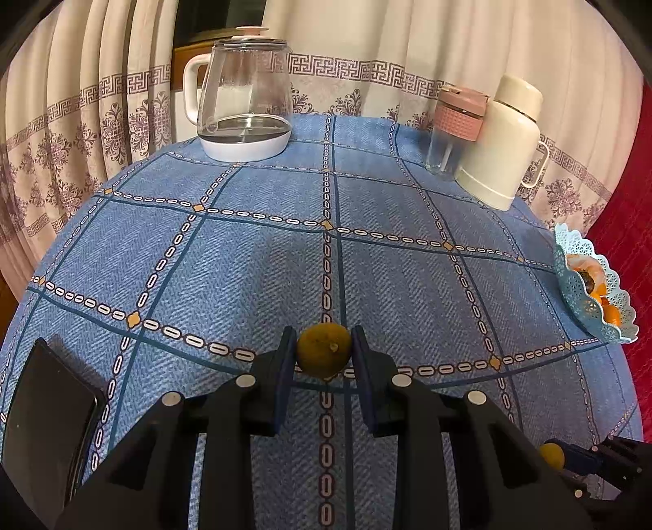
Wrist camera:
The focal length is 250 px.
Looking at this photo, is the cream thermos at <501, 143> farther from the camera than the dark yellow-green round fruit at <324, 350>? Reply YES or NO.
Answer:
YES.
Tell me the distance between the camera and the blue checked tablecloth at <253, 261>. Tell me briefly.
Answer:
About 182 mm.
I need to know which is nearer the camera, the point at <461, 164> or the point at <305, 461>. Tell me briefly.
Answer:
That would be the point at <305, 461>.
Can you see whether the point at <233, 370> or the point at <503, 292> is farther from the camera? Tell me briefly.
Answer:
The point at <503, 292> is farther.
